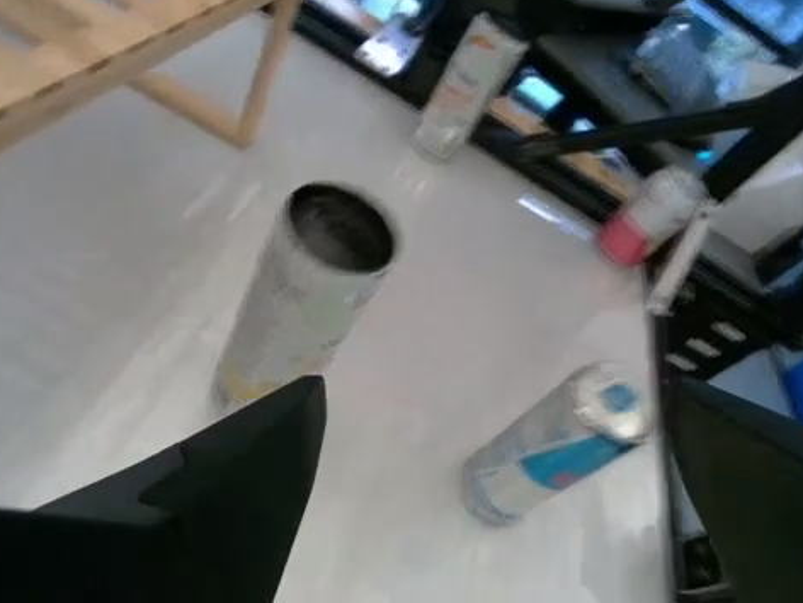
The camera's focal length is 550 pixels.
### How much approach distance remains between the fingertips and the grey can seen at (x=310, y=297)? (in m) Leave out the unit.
0.133

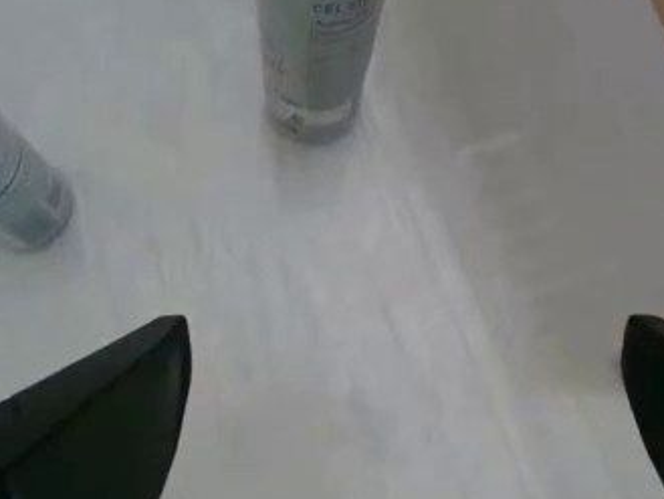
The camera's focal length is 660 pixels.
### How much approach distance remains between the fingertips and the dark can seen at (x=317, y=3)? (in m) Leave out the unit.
0.180

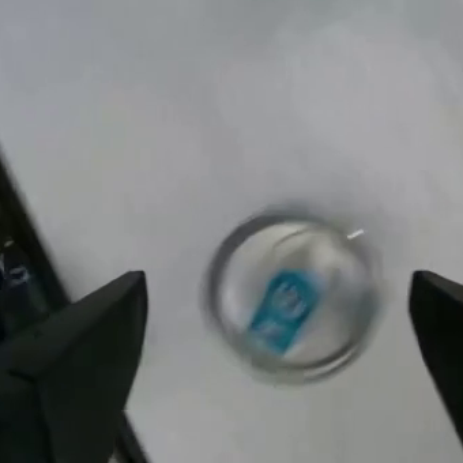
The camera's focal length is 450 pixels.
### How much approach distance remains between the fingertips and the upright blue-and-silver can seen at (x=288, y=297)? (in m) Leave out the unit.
0.141

